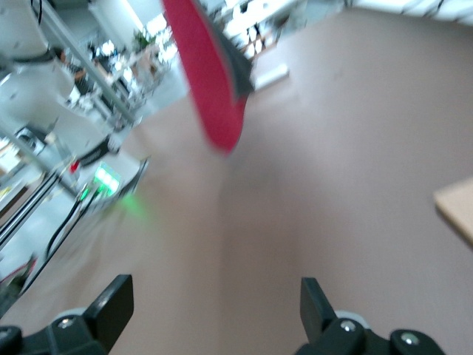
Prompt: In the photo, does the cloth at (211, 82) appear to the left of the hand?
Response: yep

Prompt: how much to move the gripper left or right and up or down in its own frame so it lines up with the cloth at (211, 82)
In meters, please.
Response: left: 0.021; up: 0.156

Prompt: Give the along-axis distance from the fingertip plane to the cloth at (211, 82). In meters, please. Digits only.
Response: 0.211

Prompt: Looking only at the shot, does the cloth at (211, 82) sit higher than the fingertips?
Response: yep

